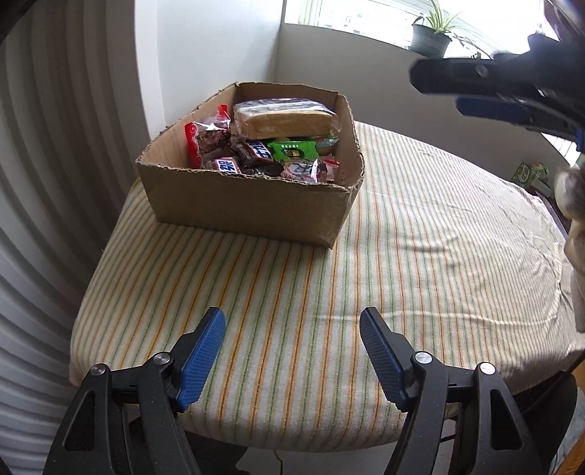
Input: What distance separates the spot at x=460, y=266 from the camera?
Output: 7.5 inches
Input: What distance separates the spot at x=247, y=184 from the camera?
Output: 5.5 inches
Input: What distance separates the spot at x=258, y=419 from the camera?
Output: 4.0 inches
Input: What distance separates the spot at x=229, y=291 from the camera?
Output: 6.0 inches
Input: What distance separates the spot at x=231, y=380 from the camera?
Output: 4.5 inches
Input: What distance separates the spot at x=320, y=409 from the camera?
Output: 4.3 inches
